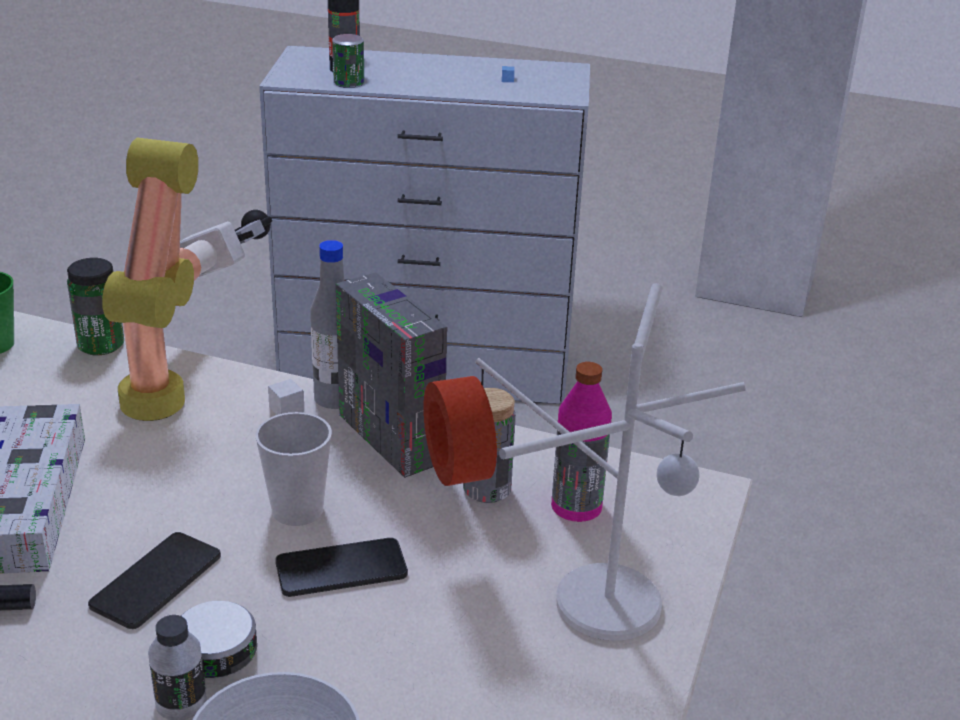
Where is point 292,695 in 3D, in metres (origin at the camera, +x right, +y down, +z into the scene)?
(-0.183, 0.327, 1.231)

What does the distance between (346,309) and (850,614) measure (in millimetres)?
1606

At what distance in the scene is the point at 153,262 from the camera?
160.2 centimetres

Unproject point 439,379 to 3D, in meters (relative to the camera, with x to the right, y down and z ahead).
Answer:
(-0.049, 0.024, 1.539)

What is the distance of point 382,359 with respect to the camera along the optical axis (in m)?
1.540

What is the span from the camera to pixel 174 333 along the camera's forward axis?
11.904 feet

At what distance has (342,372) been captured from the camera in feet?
5.407

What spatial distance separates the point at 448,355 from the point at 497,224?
1.323 ft

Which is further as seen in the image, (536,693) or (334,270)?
(334,270)

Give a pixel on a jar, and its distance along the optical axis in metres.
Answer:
[89,307], 1.758 metres

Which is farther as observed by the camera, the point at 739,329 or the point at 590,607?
the point at 739,329

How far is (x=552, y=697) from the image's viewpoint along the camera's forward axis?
1.277 meters

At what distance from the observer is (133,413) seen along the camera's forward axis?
1662mm

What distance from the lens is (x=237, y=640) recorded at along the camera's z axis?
1282 millimetres

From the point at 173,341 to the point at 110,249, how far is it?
64.8 cm

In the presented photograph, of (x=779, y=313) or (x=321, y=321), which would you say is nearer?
(x=321, y=321)

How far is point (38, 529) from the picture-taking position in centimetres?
138.8

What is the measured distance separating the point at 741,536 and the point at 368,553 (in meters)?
1.667
